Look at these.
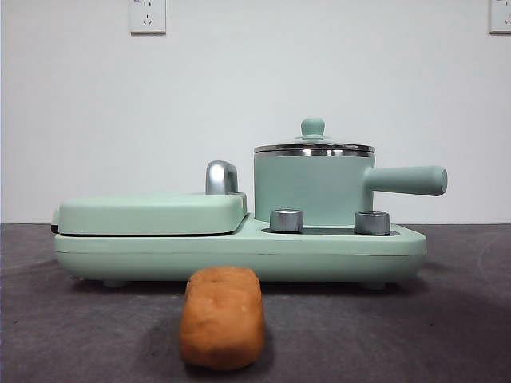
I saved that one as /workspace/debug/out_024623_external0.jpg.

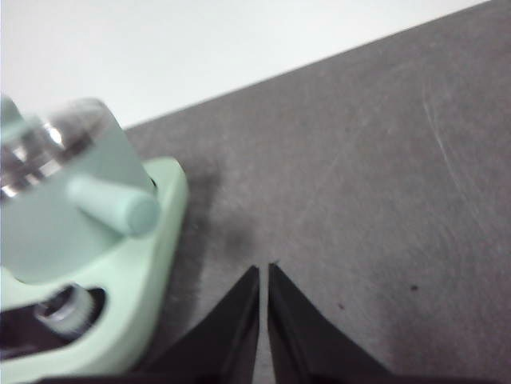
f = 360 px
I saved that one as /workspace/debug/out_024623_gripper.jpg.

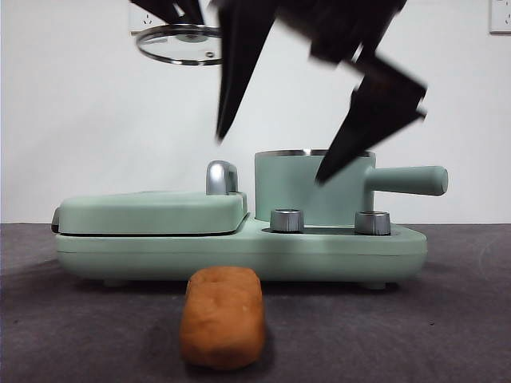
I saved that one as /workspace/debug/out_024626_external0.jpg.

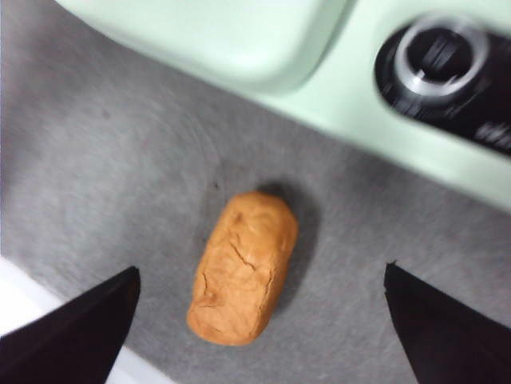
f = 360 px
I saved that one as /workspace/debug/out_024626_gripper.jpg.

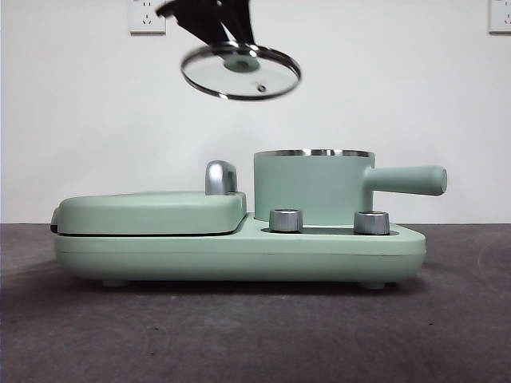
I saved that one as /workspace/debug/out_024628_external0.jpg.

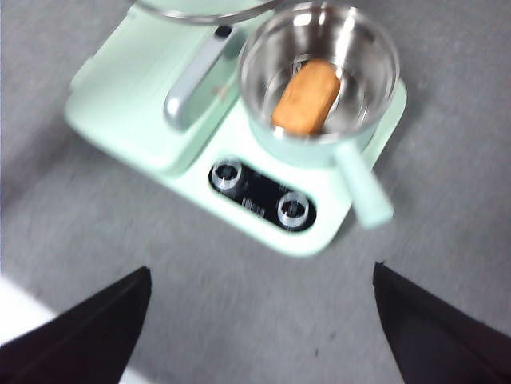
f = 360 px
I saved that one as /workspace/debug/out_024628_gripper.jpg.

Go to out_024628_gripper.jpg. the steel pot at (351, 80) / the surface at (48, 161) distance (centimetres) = 42.0
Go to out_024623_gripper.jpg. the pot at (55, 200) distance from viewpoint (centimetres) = 27.2
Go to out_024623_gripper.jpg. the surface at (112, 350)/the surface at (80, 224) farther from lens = surface at (80, 224)
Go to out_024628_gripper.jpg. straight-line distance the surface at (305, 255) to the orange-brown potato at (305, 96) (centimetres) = 16.7
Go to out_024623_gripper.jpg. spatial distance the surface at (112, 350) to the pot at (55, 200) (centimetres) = 11.9
